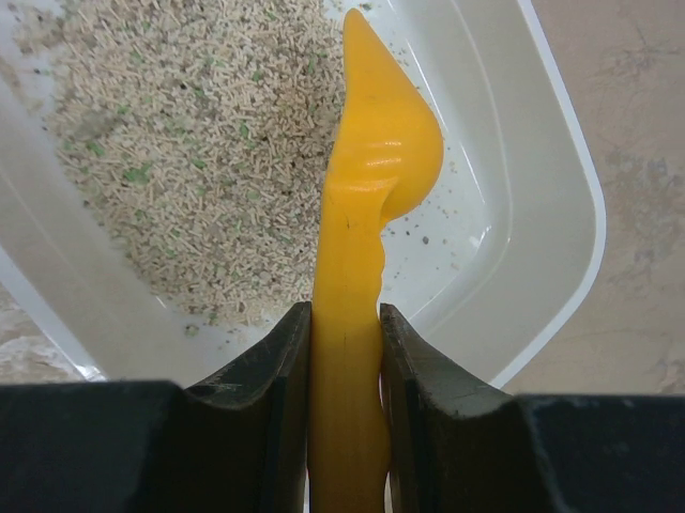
between point (237, 236) and point (275, 491) which is further from camera
Point (237, 236) sits farther back.
Locate an orange scoop and estimate the distance from the camera (mm). If something is missing from the image, reply "n/a".
(375, 160), 151 mm
